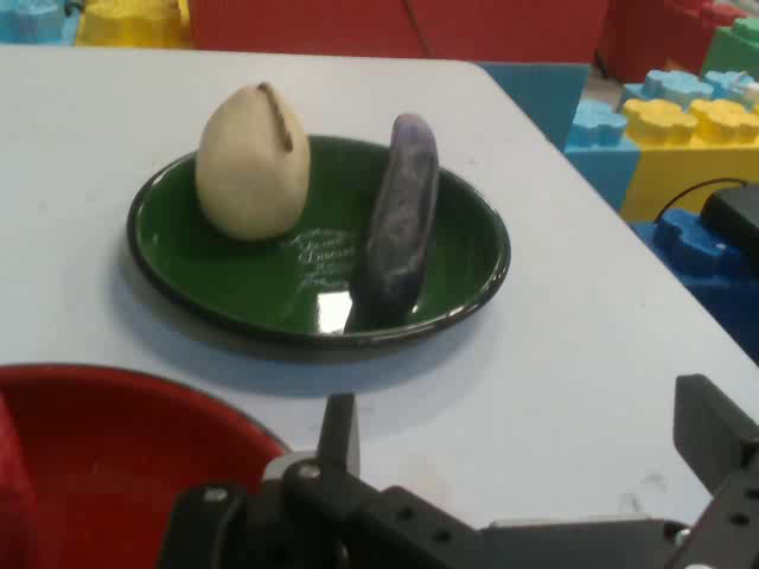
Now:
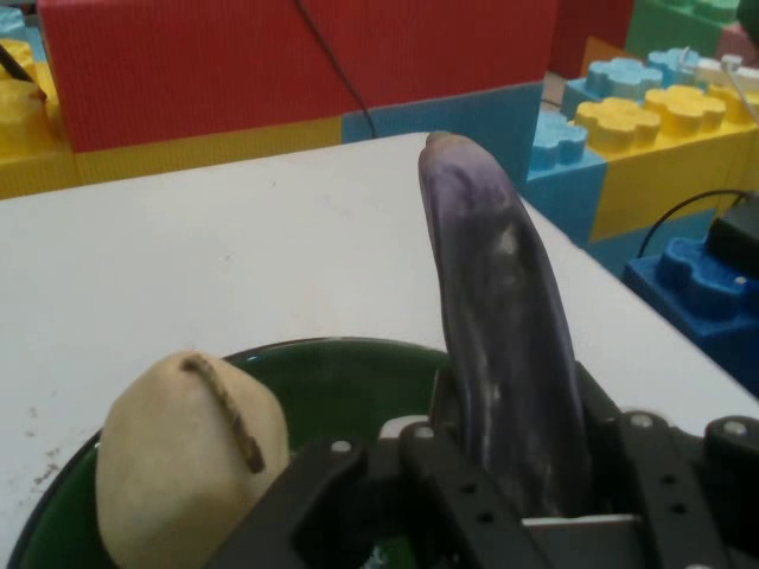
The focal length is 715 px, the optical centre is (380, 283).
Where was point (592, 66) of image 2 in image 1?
[651, 73]
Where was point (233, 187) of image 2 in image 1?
[309, 70]
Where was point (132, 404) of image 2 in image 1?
[227, 105]
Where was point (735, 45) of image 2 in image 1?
out of view
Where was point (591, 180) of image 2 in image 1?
[624, 164]
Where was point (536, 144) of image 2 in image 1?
[577, 122]
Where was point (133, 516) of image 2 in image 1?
[218, 160]
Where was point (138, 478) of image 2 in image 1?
[224, 139]
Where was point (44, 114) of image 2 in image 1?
[179, 21]
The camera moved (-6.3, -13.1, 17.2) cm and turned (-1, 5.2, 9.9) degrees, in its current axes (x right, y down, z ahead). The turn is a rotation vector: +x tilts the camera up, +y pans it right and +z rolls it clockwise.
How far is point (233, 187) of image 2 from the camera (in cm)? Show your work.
Same point in image 1: (309, 70)
Lens distortion: small
Corrected for the turn = (309, 70) rotated by (1, -5.2, -9.9) degrees = (205, 74)
Shift in y = 74 - 187 = -113 px
Pixels from centre = 74 - 283 = -209 px
Depth = (focal length · move down - pixels from centre · move ahead) / shift = (715 · (-13.1) - (-209) · 17.2) / (-113) = (-9366.5 - (-3594.8)) / (-113) = -5771.7 / (-113) = 51.1 cm
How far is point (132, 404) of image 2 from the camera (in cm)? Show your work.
Same point in image 1: (227, 105)
Lens distortion: small
Corrected for the turn = (227, 105) rotated by (1, -5.2, -9.9) degrees = (126, 123)
Shift in y = 123 - 404 = -281 px
Pixels from centre = 123 - 283 = -160 px
Depth = (focal length · move down - pixels from centre · move ahead) / shift = (715 · (-13.1) - (-160) · 17.2) / (-281) = (-9366.5 - (-2752)) / (-281) = -6614.5 / (-281) = 23.5 cm
